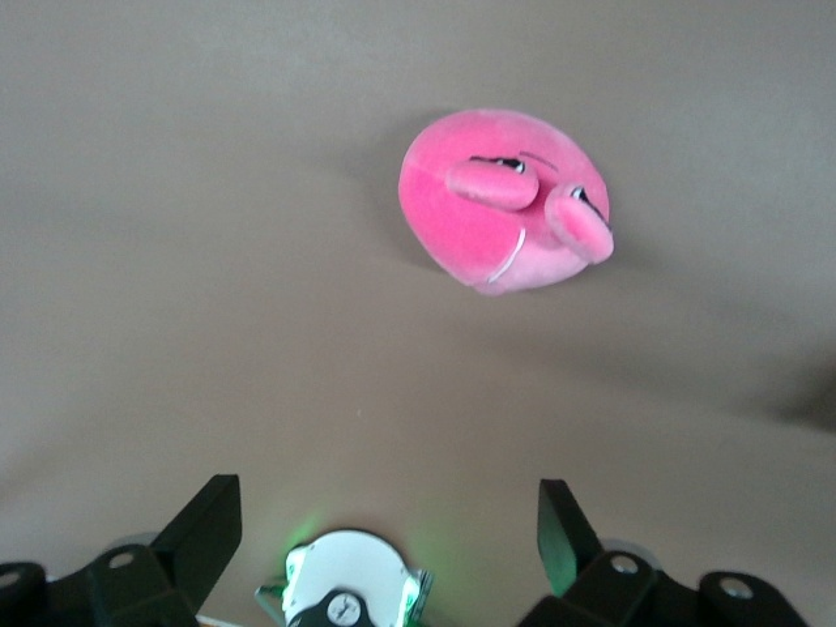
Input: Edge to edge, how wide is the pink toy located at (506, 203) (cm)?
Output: about 17.1 cm
